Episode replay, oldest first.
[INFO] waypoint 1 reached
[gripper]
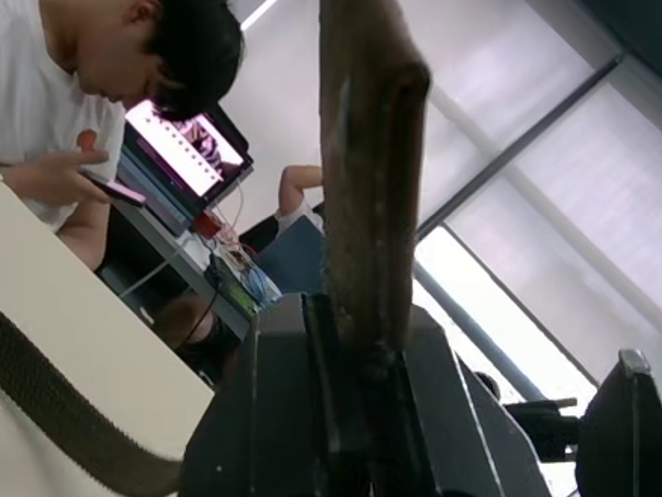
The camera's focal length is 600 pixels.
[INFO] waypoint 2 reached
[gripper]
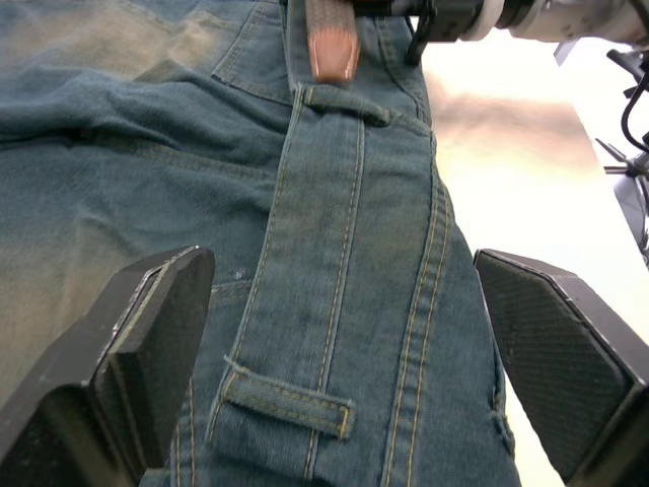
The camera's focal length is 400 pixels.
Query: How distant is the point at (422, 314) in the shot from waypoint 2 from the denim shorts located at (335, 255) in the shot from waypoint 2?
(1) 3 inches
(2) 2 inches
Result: (2) 2 inches
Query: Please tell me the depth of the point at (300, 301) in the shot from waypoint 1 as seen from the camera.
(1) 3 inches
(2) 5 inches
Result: (1) 3 inches
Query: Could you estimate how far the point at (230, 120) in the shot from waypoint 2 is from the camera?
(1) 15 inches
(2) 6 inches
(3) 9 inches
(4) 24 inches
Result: (3) 9 inches
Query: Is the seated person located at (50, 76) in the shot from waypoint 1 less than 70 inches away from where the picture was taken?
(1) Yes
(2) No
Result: (1) Yes
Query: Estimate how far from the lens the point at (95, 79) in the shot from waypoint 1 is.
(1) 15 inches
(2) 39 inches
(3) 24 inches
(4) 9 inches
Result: (2) 39 inches
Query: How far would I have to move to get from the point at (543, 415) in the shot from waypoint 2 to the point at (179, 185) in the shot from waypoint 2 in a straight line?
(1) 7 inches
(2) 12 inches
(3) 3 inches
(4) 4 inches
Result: (1) 7 inches
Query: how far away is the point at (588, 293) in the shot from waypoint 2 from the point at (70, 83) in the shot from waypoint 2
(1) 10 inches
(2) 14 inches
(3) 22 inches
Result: (1) 10 inches
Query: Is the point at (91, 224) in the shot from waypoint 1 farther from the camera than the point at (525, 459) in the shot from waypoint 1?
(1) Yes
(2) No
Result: (1) Yes
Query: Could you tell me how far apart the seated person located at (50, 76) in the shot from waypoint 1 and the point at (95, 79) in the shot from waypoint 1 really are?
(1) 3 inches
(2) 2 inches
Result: (1) 3 inches
